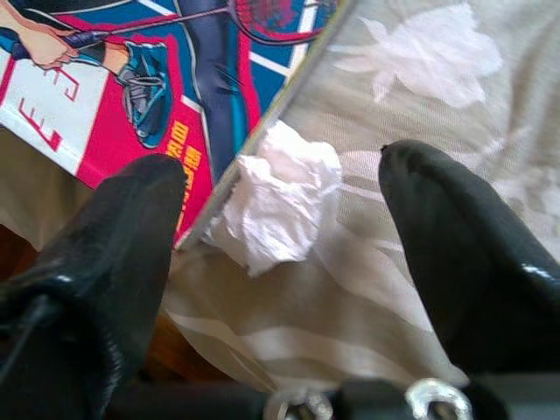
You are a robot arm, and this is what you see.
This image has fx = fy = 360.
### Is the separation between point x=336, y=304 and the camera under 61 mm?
No

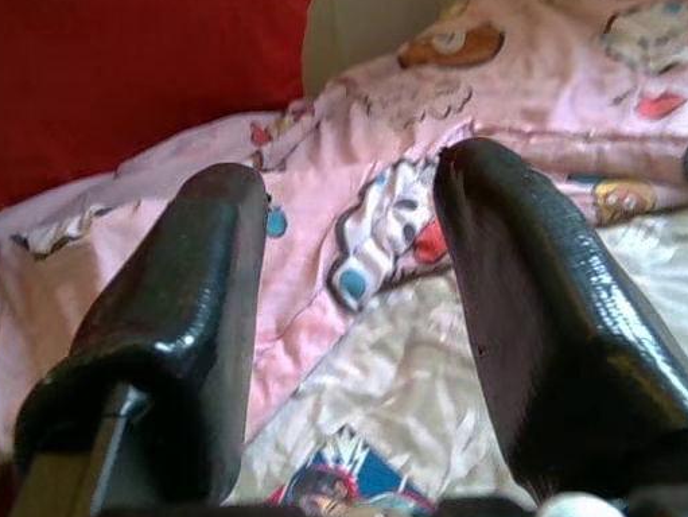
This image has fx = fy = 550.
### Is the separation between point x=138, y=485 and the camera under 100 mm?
Yes

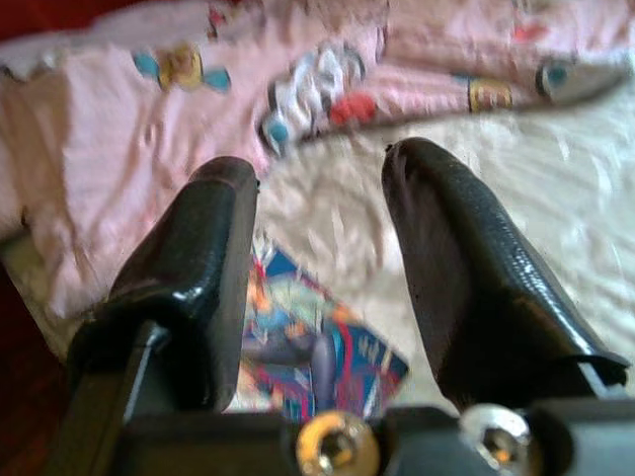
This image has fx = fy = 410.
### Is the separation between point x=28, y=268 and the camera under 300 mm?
No

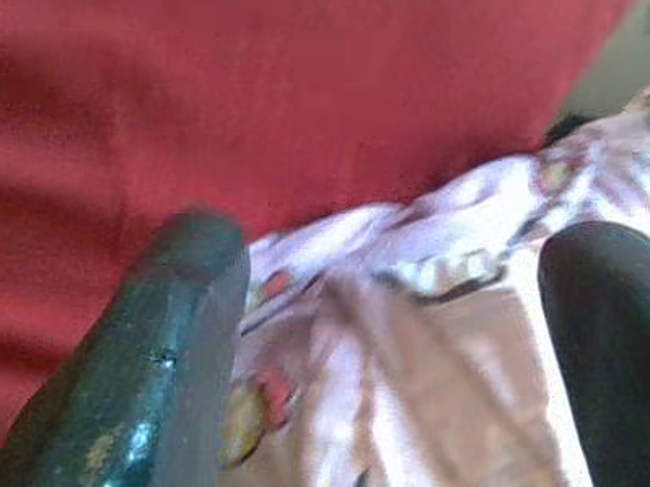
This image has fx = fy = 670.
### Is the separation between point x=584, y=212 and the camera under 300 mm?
No

